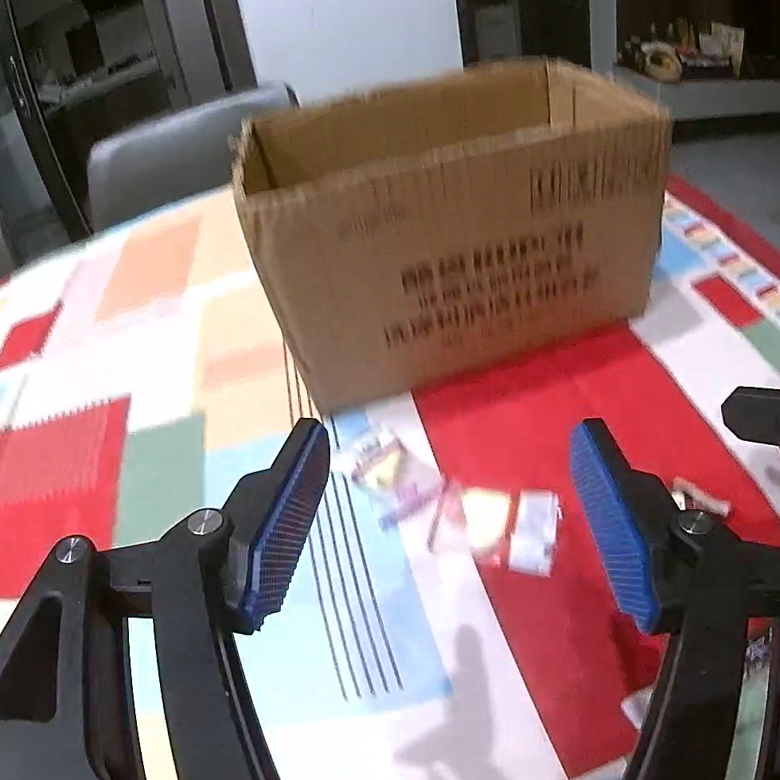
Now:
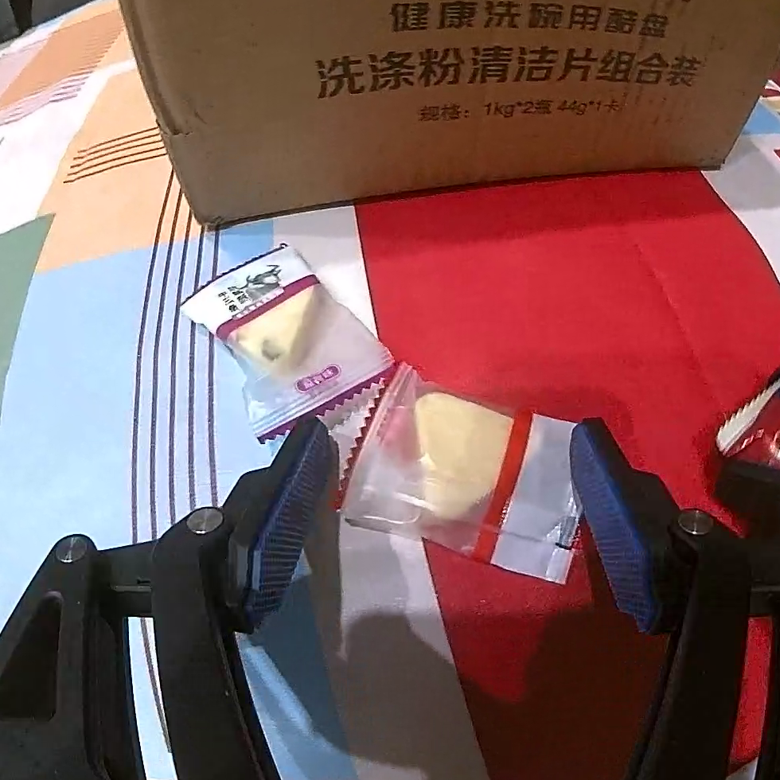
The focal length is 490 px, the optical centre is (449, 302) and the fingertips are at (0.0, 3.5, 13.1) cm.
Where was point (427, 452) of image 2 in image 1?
[470, 519]
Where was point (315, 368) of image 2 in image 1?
[405, 486]
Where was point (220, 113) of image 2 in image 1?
[333, 360]
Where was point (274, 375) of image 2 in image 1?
[384, 493]
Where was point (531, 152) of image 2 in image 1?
[508, 346]
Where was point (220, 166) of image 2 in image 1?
[334, 385]
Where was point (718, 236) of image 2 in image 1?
[636, 371]
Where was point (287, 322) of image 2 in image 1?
[387, 466]
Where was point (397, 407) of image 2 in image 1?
[453, 501]
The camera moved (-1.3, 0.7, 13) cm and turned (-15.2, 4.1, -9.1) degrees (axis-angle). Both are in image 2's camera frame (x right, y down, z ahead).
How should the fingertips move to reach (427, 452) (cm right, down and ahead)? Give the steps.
In image 1: (470, 519)
Lens distortion: too large to triangulate
Estimated depth ~ 11.8 cm
Right of the camera = (x - centre x) * depth / focal length = (427 - 449) * 11.8 / 490 = -0.5 cm
Down from the camera = (y - centre y) * depth / focal length = (452 - 302) * 11.8 / 490 = 3.6 cm
Offset = (right, down, depth) - fingertips = (-0.5, 3.6, 11.8) - (0.0, 3.5, 13.1) = (-0.5, 0.1, -1.3) cm
Between the fingers? yes
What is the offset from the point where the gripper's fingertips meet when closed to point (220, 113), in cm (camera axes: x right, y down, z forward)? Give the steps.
In image 1: (333, 360)
Lens distortion: too large to triangulate
Estimated depth ~ 12.6 cm
Right of the camera ~ -6.8 cm
Down from the camera ~ -5.6 cm
Offset = (right, down, depth) - fingertips = (-6.8, -5.6, 12.6) - (0.0, 3.5, 13.1) = (-6.8, -9.1, -0.5) cm
Between the fingers? no
